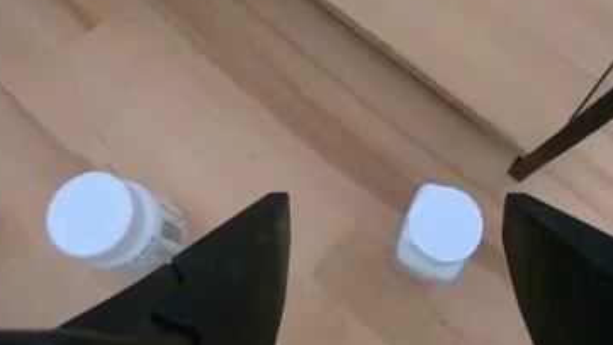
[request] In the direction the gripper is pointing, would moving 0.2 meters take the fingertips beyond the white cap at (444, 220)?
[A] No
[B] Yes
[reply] B
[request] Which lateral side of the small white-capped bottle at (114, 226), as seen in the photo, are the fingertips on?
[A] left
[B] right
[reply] B
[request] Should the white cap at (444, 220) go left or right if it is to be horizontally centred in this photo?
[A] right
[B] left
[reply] B
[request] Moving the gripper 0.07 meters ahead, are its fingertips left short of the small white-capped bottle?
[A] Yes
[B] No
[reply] A
